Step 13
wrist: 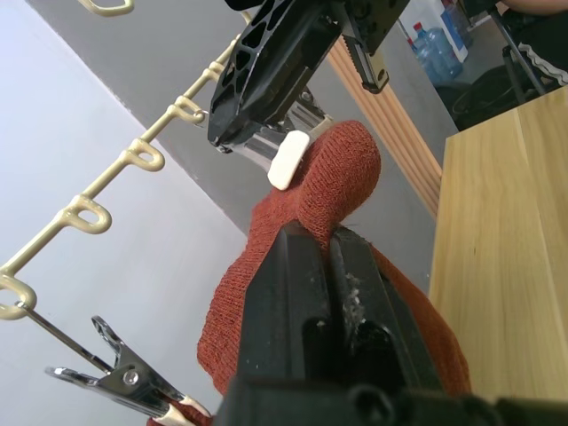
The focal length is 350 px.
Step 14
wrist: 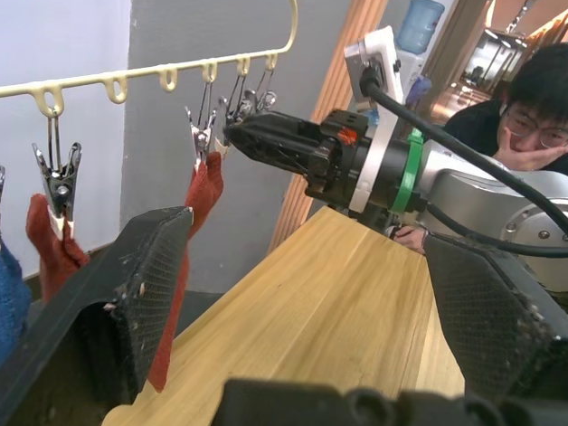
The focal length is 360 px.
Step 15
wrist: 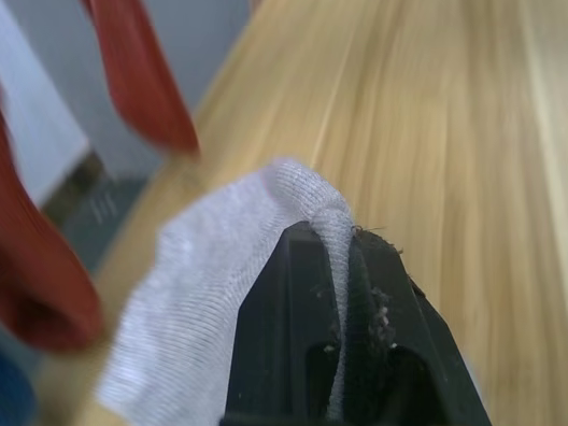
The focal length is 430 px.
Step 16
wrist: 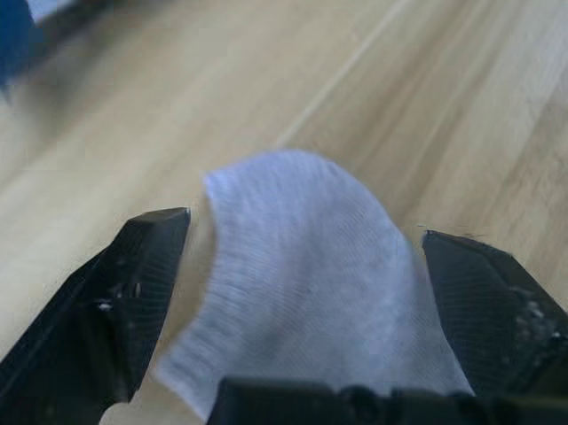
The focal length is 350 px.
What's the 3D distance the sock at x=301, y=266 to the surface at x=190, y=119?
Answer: It's about 8.1 cm.
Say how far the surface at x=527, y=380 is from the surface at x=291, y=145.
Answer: ~10.6 cm
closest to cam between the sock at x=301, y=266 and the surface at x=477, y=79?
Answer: I'd say the sock at x=301, y=266.
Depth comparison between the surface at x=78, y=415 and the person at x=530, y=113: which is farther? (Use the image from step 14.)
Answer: My answer is the person at x=530, y=113.
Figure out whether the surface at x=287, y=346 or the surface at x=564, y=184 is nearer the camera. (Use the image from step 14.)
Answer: That would be the surface at x=564, y=184.
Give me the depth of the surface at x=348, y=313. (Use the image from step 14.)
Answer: Depth: 46.2 cm.
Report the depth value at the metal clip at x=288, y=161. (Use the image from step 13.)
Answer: Close to 12.2 cm.
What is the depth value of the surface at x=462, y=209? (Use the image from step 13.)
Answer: It's about 41.6 cm away.
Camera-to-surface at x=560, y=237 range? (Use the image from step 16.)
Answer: Maybe 13.4 cm.
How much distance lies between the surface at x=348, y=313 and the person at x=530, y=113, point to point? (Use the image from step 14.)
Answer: Close to 54.5 cm.
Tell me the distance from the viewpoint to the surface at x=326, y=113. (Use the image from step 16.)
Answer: About 15.2 cm from the camera.
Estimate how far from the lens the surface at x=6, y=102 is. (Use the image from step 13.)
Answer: Around 71.1 cm.
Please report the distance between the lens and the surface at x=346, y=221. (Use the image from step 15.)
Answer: The surface at x=346, y=221 sits about 8.9 cm away.
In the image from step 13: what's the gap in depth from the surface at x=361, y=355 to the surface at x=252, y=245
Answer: Depth difference is 5.7 cm.
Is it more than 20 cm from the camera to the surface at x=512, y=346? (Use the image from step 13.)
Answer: Yes
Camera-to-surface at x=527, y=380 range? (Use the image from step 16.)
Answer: Roughly 6.4 cm.
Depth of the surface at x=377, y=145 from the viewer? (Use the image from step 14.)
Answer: It's about 22.7 cm away.
